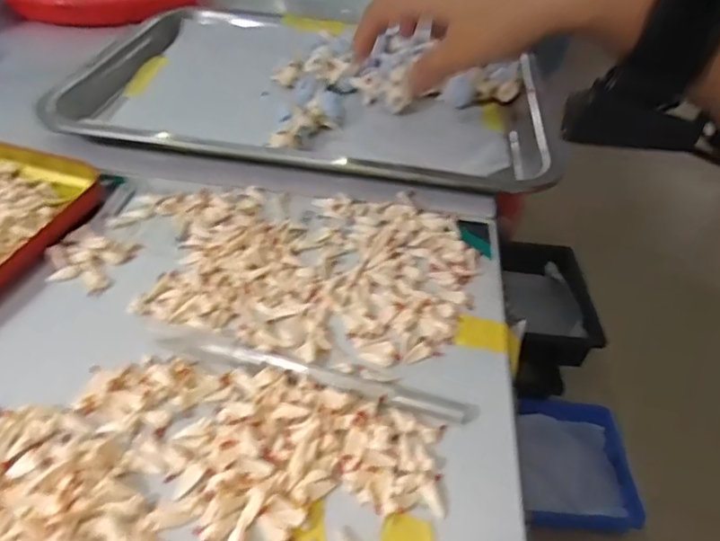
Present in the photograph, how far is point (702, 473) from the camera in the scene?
143.3cm

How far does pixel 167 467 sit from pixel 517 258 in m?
1.19

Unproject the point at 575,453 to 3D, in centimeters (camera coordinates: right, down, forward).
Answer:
(39.8, 33.7, 105.0)

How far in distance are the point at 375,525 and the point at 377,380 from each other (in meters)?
0.06

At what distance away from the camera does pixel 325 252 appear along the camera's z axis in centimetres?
31.1

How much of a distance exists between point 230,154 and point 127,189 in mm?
67

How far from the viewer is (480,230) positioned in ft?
1.15

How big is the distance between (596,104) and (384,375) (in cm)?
19.7

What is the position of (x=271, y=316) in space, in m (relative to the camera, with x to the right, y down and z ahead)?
(-0.043, 0.022, 0.276)

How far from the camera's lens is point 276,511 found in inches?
7.93

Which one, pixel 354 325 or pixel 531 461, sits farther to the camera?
pixel 531 461

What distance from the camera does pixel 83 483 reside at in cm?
20.1

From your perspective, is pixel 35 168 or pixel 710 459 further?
pixel 710 459

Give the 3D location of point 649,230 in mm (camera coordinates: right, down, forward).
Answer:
(782, -108, 1539)

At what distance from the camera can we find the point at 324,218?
1.127ft

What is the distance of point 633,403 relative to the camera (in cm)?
155.3

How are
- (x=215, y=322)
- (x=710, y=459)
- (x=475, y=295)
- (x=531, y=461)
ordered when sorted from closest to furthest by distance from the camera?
(x=215, y=322), (x=475, y=295), (x=531, y=461), (x=710, y=459)

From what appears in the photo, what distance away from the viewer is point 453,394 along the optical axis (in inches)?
9.97

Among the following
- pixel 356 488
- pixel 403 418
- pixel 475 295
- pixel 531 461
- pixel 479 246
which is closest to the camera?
pixel 356 488

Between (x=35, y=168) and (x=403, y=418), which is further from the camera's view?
(x=35, y=168)

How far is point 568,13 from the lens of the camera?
0.29m

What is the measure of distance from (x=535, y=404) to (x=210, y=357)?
3.244 ft

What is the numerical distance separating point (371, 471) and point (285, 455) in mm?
33
